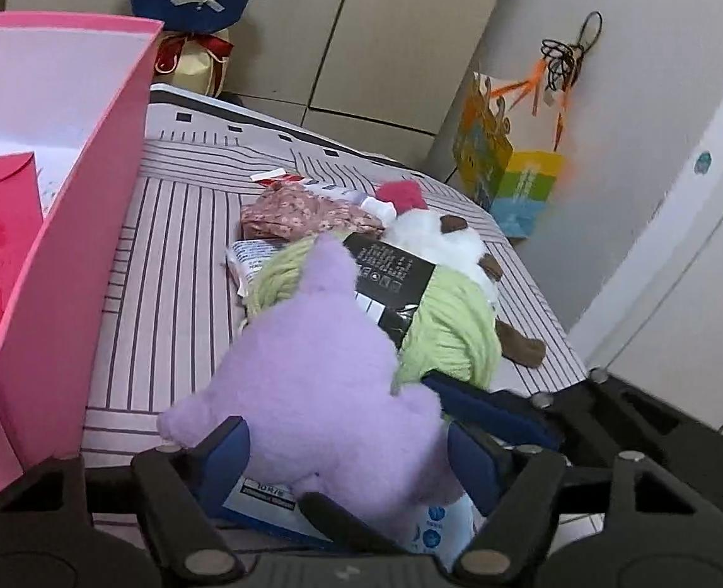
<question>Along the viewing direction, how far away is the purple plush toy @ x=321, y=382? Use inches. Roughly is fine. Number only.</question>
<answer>6</answer>
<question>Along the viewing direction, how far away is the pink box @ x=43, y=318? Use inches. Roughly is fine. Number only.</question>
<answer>4</answer>
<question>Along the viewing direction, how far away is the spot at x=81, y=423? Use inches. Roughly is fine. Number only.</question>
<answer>6</answer>
